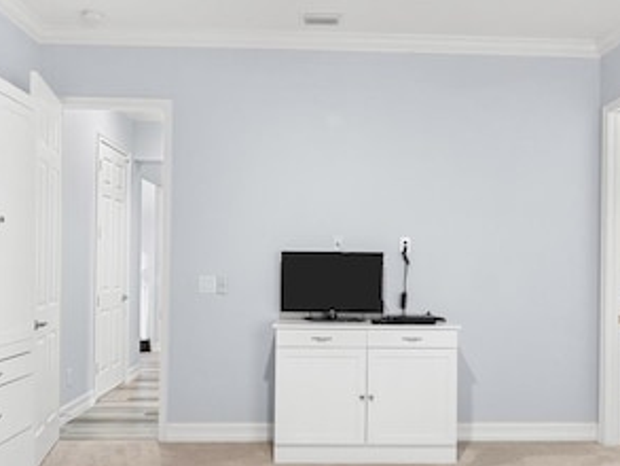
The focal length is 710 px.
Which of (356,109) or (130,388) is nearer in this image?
(356,109)

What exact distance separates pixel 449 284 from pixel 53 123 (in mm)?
2916

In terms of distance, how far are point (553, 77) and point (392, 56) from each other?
3.92 ft

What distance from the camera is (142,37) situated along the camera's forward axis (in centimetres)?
513

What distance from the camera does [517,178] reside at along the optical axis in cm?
515

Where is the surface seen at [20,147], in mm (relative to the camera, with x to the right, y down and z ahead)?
(-1460, -429, 3697)

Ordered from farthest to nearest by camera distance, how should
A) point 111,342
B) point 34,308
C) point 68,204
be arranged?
1. point 111,342
2. point 68,204
3. point 34,308

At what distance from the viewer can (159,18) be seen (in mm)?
4852

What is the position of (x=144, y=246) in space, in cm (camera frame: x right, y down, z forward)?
(-229, 20, 1004)

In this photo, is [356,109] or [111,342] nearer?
[356,109]

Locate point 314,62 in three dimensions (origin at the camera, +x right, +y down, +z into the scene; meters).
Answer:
(0.04, -1.22, 5.18)

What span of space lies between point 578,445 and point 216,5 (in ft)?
12.7

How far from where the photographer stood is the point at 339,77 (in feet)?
17.0

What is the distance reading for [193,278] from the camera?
5124 millimetres

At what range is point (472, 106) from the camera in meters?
5.16

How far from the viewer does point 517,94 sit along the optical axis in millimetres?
5165

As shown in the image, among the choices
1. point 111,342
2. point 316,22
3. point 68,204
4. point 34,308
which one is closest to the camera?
point 34,308

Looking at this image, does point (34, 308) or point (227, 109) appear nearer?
point (34, 308)

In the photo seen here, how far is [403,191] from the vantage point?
5152 mm

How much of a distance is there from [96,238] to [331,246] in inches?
91.8

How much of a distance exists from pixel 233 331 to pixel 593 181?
2.85 m

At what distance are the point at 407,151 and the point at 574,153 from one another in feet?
4.06

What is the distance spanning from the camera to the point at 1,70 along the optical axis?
4.51m
